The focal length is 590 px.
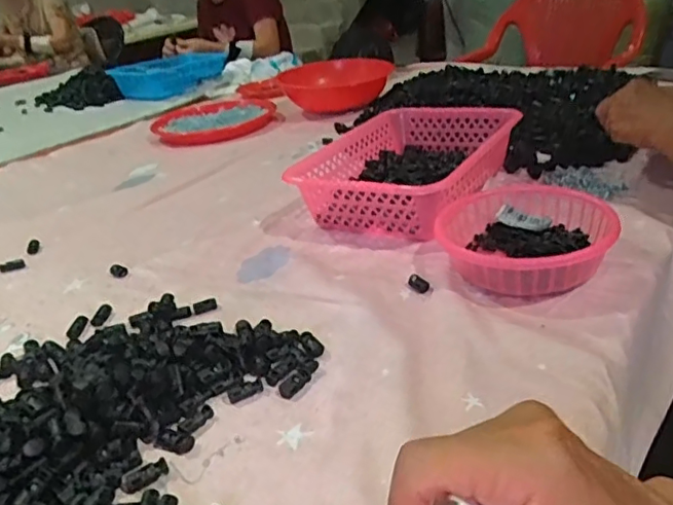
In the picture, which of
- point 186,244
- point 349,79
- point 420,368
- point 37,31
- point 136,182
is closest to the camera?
point 420,368

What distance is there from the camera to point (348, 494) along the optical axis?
0.375 meters

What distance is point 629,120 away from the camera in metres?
0.641

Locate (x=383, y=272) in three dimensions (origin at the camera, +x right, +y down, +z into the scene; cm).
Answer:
(4.9, 2.0, 60.9)

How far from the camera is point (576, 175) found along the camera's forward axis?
28.63 inches

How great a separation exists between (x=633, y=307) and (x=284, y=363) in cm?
29.9

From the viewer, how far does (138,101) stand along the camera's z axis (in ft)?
4.829

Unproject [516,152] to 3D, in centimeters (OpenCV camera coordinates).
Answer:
(26.3, -14.5, 84.8)

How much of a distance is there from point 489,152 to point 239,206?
1.128 feet

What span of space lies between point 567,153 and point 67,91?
4.313ft

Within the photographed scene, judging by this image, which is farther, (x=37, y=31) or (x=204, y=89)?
(x=37, y=31)

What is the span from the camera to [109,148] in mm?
1136

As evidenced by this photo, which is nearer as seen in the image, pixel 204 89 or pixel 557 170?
pixel 557 170

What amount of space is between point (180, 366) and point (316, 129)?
0.697m

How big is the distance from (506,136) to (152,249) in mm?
443

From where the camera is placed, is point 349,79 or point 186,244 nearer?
point 186,244

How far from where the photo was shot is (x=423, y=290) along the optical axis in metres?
0.563

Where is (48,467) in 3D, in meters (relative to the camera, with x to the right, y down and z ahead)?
(-0.189, 0.142, 0.411)

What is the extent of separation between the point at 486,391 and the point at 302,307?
208 millimetres

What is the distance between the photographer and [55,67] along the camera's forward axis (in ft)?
7.026

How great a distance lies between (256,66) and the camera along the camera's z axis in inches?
59.10

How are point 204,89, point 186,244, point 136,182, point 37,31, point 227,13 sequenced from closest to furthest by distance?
1. point 186,244
2. point 136,182
3. point 204,89
4. point 227,13
5. point 37,31

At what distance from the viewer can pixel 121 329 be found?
1.875 ft
